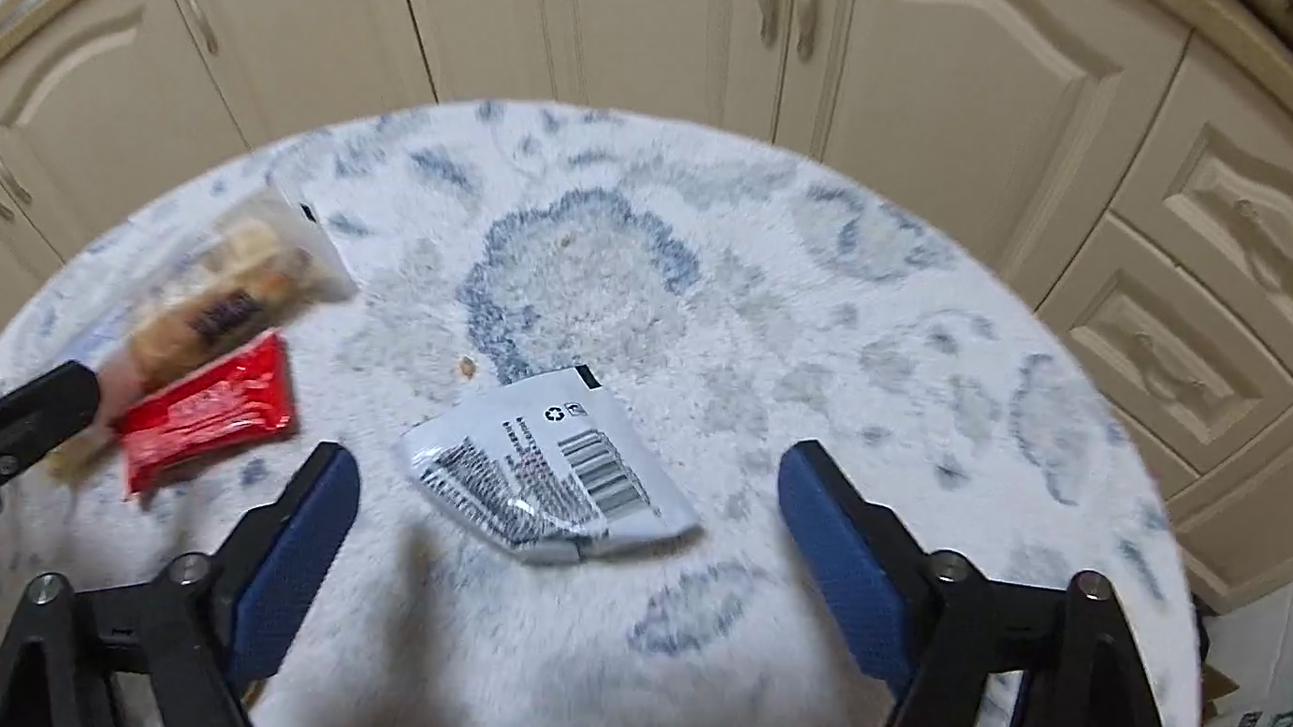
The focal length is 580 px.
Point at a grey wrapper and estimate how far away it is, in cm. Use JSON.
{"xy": [550, 479], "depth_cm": 12.9}
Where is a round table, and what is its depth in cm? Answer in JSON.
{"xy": [906, 329], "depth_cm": 15.4}
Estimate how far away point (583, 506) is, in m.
0.122
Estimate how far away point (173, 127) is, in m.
0.828
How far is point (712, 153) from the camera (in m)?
0.207
